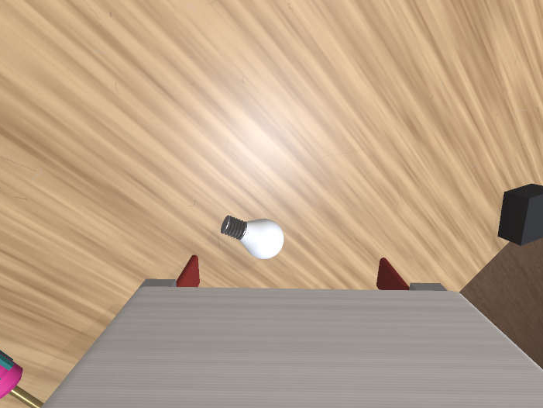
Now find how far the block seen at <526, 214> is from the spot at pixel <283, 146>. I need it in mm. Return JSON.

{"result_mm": 214}

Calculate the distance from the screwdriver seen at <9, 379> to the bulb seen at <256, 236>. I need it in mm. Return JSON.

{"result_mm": 160}

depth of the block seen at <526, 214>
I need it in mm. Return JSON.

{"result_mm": 222}

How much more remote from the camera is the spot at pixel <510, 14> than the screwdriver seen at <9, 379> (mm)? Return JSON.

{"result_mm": 29}

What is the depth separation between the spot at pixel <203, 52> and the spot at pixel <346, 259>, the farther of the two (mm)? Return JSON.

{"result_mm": 69}

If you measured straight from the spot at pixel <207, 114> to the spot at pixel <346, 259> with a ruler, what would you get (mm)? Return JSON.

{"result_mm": 145}

